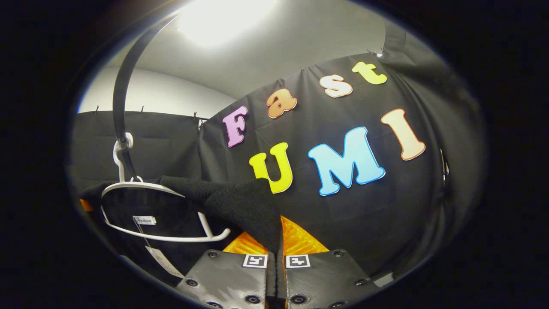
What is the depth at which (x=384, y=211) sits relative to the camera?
0.46 metres

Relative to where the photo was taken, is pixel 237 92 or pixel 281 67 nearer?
pixel 281 67

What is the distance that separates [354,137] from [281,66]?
239.8 cm

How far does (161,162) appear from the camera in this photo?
98.9 centimetres

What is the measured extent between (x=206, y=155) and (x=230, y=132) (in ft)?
1.10

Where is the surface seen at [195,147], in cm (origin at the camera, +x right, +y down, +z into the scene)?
(-83.0, -12.2, 123.4)

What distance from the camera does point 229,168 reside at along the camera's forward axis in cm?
101.9

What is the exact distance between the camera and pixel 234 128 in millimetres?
1075

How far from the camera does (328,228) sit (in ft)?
1.92

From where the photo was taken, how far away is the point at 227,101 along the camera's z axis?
9.808 ft

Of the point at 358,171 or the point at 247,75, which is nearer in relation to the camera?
the point at 358,171

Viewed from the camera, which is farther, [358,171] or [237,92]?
[237,92]

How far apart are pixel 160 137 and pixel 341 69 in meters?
1.74

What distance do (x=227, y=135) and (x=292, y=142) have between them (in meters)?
0.60

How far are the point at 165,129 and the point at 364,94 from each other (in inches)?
68.59

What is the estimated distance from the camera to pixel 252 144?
948 mm

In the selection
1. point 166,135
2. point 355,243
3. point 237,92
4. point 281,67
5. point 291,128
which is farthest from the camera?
point 237,92

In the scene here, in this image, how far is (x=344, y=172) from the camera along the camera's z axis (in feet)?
2.00

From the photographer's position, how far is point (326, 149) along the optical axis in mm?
680

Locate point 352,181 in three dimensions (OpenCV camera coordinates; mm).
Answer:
(371, 128, 581)

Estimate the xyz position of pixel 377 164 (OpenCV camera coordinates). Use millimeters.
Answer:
(483, 36, 525)

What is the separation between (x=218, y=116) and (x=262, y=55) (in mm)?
1745

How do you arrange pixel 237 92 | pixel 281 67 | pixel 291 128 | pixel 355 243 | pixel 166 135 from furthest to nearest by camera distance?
pixel 237 92
pixel 281 67
pixel 166 135
pixel 291 128
pixel 355 243
